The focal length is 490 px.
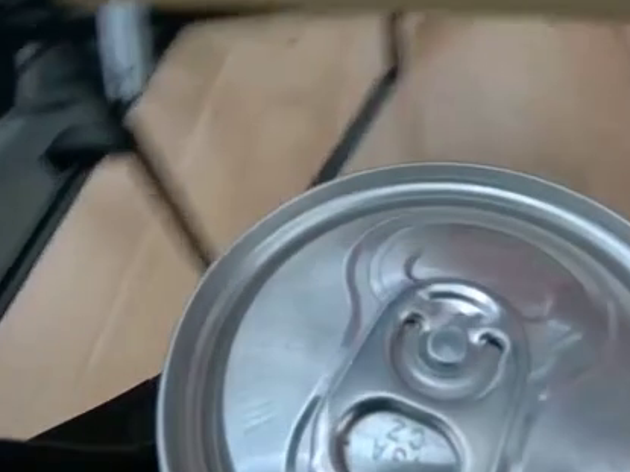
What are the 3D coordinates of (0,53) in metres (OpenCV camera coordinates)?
(-0.286, -0.167, 0.492)

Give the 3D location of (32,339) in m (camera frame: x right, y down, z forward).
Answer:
(-0.127, 0.047, 0.238)

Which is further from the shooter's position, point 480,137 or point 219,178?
point 219,178

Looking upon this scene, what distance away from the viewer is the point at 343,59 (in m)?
0.348

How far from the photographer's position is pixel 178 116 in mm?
344

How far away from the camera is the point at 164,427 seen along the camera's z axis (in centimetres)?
6.3

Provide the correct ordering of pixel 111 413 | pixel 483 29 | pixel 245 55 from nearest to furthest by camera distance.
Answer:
pixel 111 413 → pixel 483 29 → pixel 245 55

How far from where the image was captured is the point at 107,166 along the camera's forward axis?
321 mm

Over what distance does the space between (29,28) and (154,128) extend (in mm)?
227

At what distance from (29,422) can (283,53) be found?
283 mm

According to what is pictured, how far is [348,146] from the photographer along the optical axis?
0.281 m

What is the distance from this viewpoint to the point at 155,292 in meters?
0.240

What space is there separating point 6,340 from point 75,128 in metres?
0.158

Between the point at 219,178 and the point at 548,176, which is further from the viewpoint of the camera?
the point at 219,178

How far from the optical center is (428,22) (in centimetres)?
36.0

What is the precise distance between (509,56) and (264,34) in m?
0.194

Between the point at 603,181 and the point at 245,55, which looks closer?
the point at 603,181

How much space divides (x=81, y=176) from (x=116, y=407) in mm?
282

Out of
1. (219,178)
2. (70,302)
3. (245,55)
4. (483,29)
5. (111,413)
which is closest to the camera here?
(111,413)

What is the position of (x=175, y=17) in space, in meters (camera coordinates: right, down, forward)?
(-0.115, -0.182, 0.431)

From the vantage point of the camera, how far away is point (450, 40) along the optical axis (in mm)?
337

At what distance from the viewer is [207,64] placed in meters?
0.386

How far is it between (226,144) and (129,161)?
62 mm
